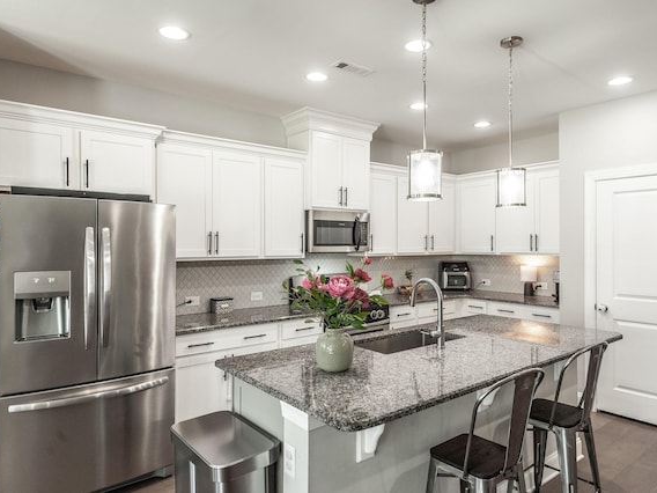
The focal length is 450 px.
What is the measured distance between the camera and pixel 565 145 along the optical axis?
4.17 m

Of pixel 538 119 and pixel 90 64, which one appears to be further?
pixel 538 119

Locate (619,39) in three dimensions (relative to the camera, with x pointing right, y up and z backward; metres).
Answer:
(1.77, 1.26, -2.66)

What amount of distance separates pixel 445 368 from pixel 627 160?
2.95 m

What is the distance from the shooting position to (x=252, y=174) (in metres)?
3.88

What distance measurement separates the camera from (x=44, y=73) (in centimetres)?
327

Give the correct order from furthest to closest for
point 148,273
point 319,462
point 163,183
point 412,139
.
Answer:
point 412,139 > point 163,183 > point 148,273 > point 319,462

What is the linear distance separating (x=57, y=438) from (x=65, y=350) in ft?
1.62

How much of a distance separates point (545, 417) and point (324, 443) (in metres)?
1.26

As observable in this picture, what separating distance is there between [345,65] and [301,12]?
742 mm

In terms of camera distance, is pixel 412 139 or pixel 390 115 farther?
pixel 412 139

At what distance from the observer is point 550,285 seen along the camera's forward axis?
4.93 m

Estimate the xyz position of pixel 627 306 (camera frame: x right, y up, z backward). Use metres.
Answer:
(2.58, -0.51, -3.76)

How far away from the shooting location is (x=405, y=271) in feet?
18.1

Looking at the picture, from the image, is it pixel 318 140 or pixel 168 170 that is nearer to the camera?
pixel 168 170

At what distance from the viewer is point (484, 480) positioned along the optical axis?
1714mm

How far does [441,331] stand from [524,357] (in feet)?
1.41

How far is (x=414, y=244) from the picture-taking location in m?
5.16

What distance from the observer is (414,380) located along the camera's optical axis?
1.87 meters

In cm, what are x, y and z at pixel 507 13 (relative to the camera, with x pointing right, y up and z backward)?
(96, 125, -236)

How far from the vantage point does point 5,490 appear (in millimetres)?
2480

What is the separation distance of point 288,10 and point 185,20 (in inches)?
23.0

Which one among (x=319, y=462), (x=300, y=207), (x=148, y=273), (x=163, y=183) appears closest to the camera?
(x=319, y=462)
